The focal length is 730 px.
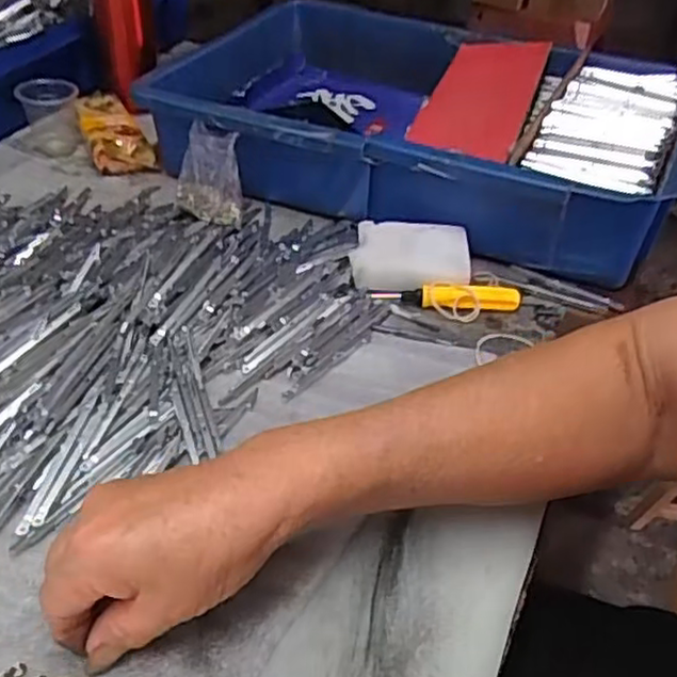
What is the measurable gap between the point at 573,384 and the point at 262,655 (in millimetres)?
181

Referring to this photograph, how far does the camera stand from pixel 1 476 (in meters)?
0.376

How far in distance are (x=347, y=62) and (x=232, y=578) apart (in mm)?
644

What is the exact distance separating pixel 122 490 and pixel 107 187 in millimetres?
419

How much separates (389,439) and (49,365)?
22.0cm

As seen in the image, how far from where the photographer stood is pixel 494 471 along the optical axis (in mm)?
315

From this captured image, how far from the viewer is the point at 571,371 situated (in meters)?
0.327

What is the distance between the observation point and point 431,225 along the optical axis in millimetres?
562

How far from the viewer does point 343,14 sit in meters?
0.752

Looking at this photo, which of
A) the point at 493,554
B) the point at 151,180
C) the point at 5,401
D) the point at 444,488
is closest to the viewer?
the point at 444,488

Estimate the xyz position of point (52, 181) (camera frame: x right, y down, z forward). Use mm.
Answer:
(-239, -126, 644)

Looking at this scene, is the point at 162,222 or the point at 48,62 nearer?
the point at 162,222

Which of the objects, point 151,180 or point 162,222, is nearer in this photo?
point 162,222

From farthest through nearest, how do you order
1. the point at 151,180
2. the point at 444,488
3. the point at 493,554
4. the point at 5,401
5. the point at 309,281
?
the point at 151,180
the point at 309,281
the point at 5,401
the point at 493,554
the point at 444,488

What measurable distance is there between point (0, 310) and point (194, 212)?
19.7cm

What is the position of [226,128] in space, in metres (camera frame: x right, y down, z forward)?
(-0.085, -0.153, 0.587)

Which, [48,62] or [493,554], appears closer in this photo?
[493,554]

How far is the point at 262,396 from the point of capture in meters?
0.444

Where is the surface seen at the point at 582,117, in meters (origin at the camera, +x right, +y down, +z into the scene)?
(0.189, -0.165, 0.605)

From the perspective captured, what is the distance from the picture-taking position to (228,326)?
0.471 metres

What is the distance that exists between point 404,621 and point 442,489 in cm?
6.5

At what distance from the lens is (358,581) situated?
1.094 feet

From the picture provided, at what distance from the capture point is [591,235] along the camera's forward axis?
1.719ft
